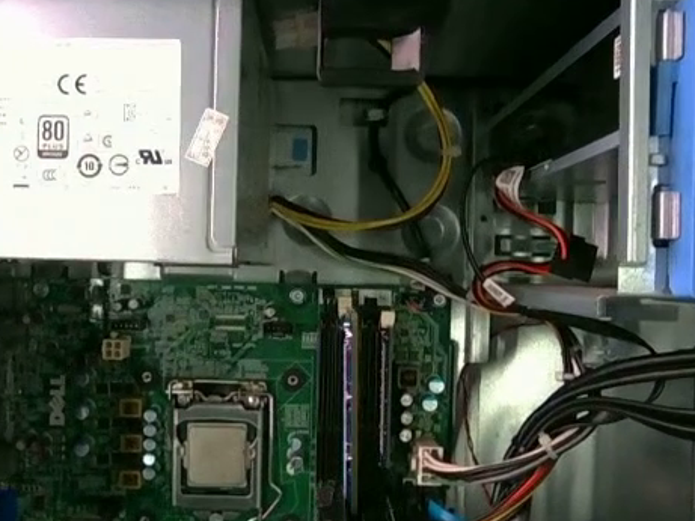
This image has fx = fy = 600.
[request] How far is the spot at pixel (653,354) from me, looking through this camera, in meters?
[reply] About 0.238 m from the camera.
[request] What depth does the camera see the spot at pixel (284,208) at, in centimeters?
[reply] It's roughly 29.1 cm from the lens.
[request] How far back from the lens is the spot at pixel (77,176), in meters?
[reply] The depth is 0.161 m.
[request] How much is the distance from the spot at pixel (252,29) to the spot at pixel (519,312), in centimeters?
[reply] About 15.2 cm.
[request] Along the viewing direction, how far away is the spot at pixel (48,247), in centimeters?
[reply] Roughly 16.1 cm from the viewpoint.
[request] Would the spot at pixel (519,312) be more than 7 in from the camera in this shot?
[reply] yes
